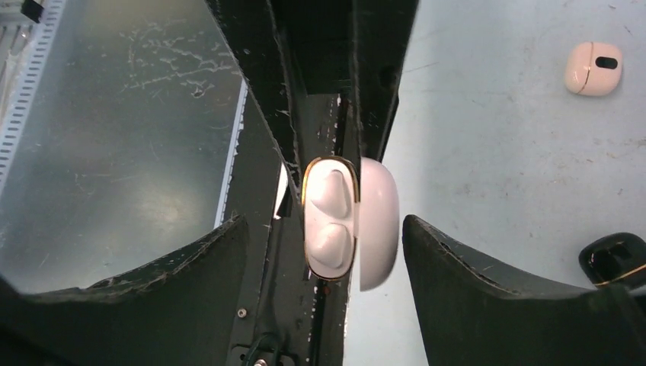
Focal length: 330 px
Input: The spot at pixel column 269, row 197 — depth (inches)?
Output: 14.5
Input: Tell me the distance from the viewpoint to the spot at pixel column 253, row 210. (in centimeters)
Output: 36.9
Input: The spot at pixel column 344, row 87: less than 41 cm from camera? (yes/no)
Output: Yes
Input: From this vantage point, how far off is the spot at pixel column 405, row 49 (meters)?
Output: 0.111
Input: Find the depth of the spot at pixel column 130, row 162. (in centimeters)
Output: 41.9
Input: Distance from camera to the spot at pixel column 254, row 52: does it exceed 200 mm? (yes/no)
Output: No
